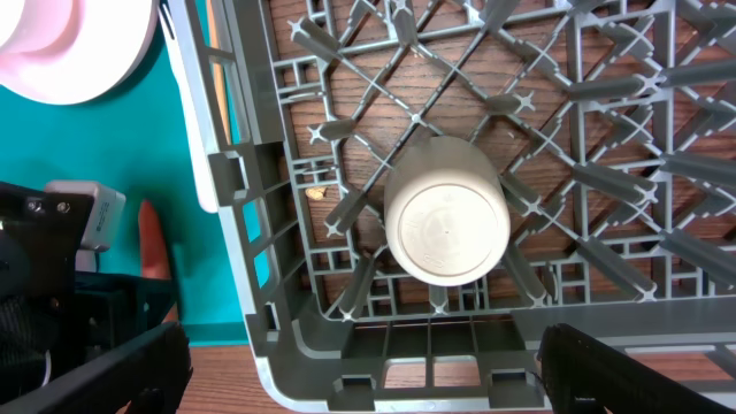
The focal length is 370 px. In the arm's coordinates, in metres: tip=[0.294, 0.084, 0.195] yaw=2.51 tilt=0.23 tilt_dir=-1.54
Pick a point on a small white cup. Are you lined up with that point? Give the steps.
Small white cup: pixel (446, 228)
Where the gripper would land: (390, 236)
Gap right in the image: about 0.026 m
Gap up in the image: about 0.005 m
Image right, in the arm's axes = (cos(yaw), sin(yaw)) = (cos(2.51), sin(2.51)) = (-0.807, 0.590)
Image up, in the arm's axes = (-sin(yaw), cos(yaw)) = (-0.590, -0.807)
Move = gap right * image right + gap up * image up = 0.026 * (-0.807, 0.590) + 0.005 * (-0.590, -0.807) = (-0.024, 0.011) m
Target = tip + move = (0.294, 0.084) + (-0.024, 0.011) = (0.270, 0.095) m
Length of the move = sqrt((-0.024)^2 + 0.011^2) = 0.026 m
Lined up (within 0.02 m)? 0.026 >= 0.02, so no
